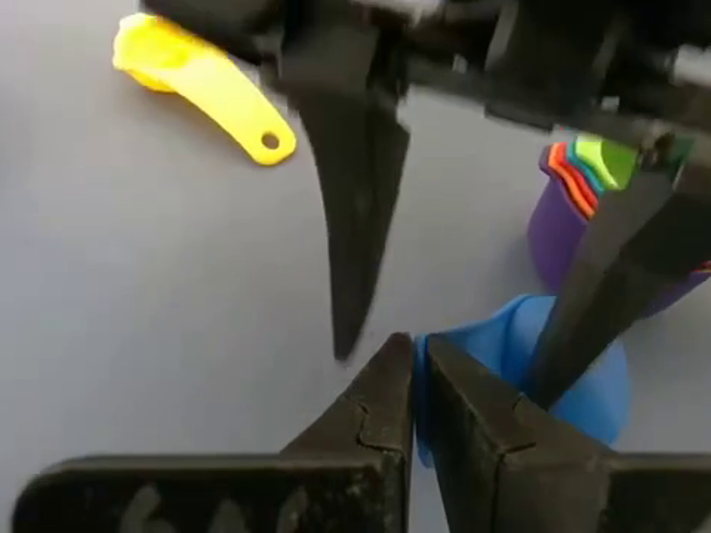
(1) What is the depth value of the point at 661,274? (in centimeters) Format: JSON
Solution: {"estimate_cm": 10.9}
(2) Along the viewing direction, how far away is the point at 240,239? (in centimeters) Format: JSON
Solution: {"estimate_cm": 23.8}
(3) depth from camera for the point at 196,319
(in centimeters) Format: JSON
Solution: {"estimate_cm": 21.2}
(4) How far is the point at 105,49 from me, looking through this camera? (in centimeters) Format: JSON
Solution: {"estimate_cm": 31.5}
